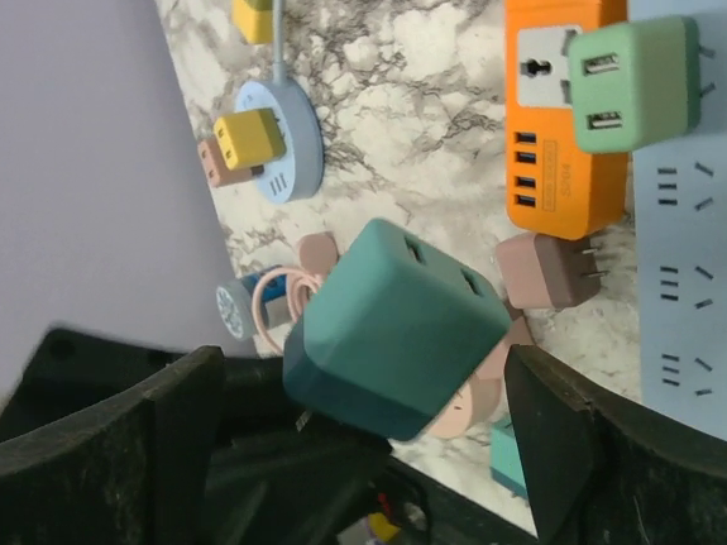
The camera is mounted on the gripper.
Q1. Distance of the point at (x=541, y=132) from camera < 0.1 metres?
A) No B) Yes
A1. A

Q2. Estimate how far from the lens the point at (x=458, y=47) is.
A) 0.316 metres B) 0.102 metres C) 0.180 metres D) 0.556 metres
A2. A

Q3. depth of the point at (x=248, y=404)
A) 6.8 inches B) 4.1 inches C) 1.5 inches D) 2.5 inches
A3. A

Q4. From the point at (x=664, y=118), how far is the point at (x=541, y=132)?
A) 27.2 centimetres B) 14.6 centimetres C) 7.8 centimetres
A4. C

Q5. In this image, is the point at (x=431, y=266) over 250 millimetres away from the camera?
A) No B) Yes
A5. A

